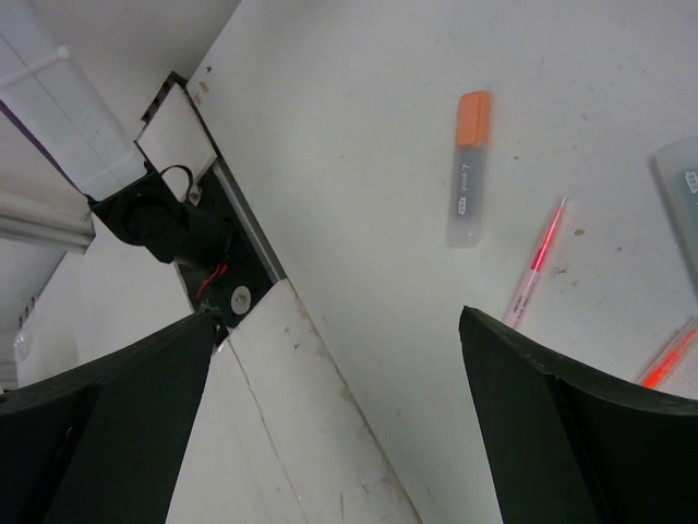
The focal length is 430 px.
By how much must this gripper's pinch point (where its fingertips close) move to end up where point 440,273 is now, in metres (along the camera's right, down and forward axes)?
(0.072, -0.013, 0.173)

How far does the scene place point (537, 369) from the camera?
0.090 meters

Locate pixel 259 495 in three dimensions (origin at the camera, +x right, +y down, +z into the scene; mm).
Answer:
(-82, 206, 384)

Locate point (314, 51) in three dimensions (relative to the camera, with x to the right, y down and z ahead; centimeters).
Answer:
(-3.9, -22.8, 45.8)

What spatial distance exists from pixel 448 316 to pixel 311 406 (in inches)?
5.77

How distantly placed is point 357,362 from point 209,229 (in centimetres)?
21.1

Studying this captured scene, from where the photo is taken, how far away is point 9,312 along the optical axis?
79.8 centimetres

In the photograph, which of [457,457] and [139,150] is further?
[139,150]

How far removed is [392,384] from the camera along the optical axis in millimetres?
328

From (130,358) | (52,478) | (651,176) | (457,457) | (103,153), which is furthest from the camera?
(103,153)

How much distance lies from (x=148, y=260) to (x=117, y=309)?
9.4 cm

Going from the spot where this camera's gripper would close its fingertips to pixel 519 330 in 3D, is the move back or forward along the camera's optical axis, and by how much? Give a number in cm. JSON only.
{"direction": "forward", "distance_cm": 13.0}

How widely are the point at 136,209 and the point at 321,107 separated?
0.660 feet

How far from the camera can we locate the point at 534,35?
12.32 inches

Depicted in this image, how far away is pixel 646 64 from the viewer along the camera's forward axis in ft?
0.870

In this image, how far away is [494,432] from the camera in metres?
0.115

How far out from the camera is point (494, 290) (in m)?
0.295

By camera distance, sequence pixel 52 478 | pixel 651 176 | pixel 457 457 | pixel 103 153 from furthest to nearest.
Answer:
pixel 103 153, pixel 457 457, pixel 651 176, pixel 52 478

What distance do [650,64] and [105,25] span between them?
60.9 cm

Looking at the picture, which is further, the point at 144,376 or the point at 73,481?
the point at 144,376

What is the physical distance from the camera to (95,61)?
0.578 metres

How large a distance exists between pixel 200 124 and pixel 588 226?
481 mm

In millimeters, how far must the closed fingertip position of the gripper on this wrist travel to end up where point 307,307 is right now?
249

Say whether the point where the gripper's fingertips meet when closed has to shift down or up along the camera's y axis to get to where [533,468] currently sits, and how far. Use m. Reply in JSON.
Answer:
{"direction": "down", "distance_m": 0.024}

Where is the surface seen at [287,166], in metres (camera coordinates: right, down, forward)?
(-0.066, -0.102, 0.449)

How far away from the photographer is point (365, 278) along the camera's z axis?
0.362 meters
